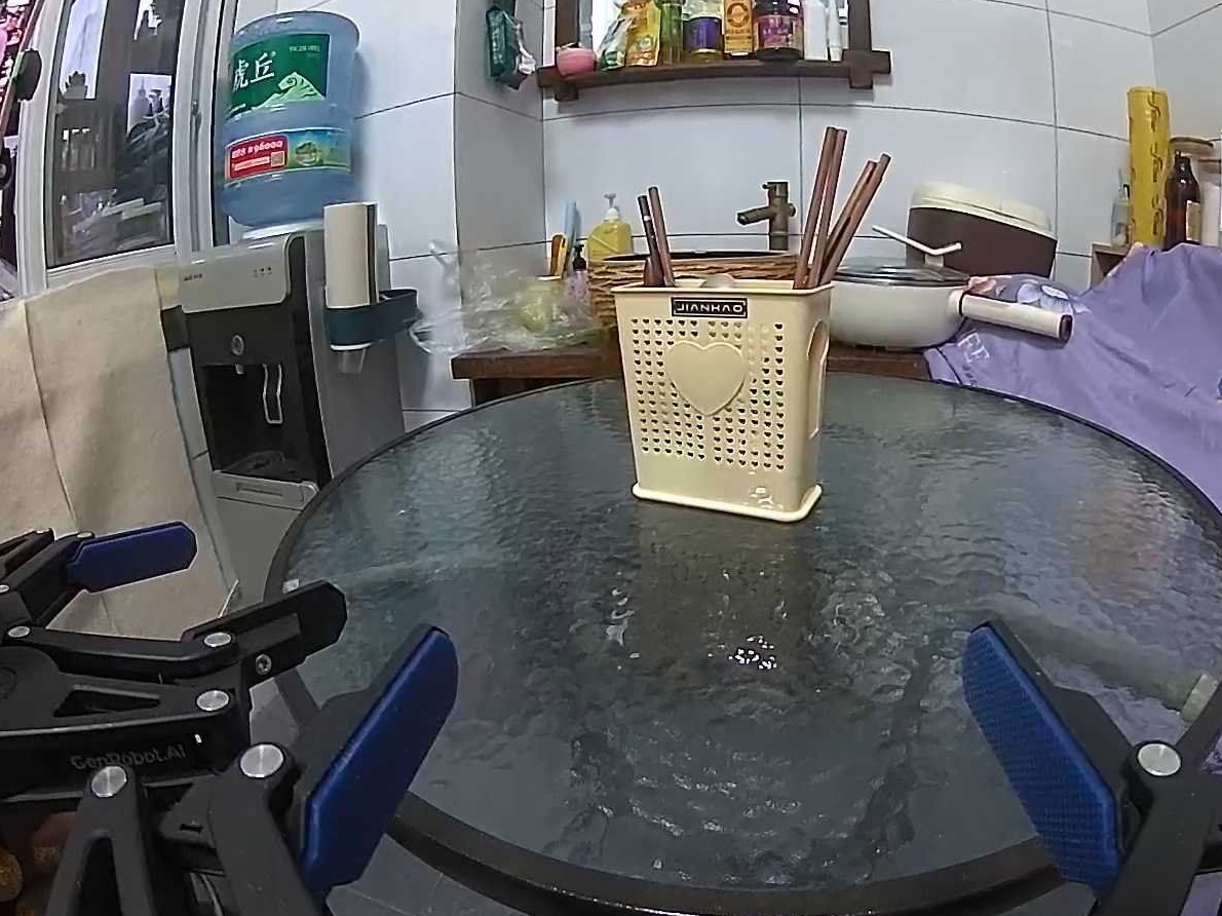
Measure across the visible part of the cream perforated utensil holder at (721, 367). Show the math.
True span ≈ 16.2 cm
Edge pixels: (711, 509), (723, 278)
Span in pixels = √((723 - 711)² + (509 - 278)²) = 231 px
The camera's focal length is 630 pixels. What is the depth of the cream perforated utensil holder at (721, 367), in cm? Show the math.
Distance from the camera = focal length · true span / span in pixels = 630 · 16.2 / 231 = 44.2 cm
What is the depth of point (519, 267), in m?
1.290
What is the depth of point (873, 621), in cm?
31.9
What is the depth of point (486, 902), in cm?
73.9
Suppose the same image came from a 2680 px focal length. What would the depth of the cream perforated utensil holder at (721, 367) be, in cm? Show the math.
Distance from the camera = focal length · true span / span in pixels = 2680 · 16.2 / 231 = 187.9 cm
